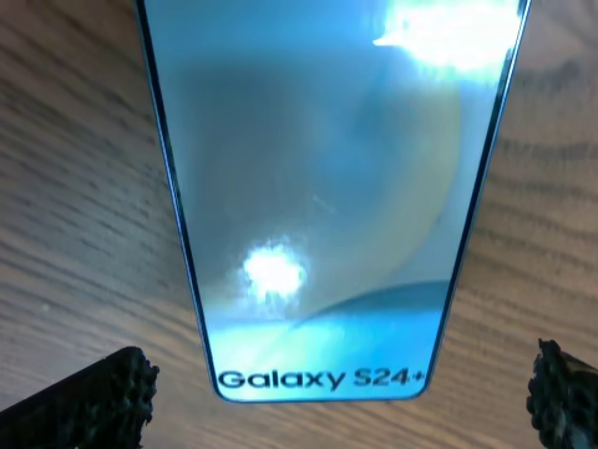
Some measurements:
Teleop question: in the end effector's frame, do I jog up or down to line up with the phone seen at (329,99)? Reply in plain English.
Shift up.
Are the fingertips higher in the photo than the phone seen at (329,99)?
No.
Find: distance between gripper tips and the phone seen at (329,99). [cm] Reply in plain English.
6.1 centimetres in a straight line.
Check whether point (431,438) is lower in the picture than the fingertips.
Yes.
